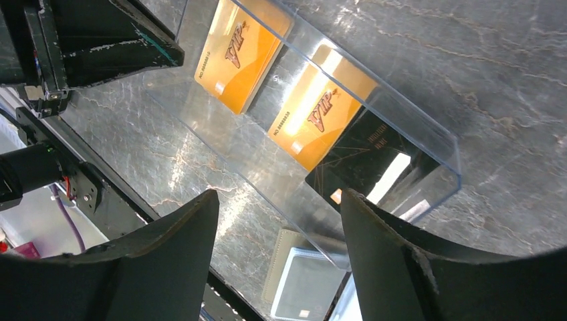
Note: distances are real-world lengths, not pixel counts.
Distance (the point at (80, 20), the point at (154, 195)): 9.9 inches.
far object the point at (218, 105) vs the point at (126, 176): The point at (126, 176).
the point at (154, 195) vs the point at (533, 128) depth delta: 8.3 inches.
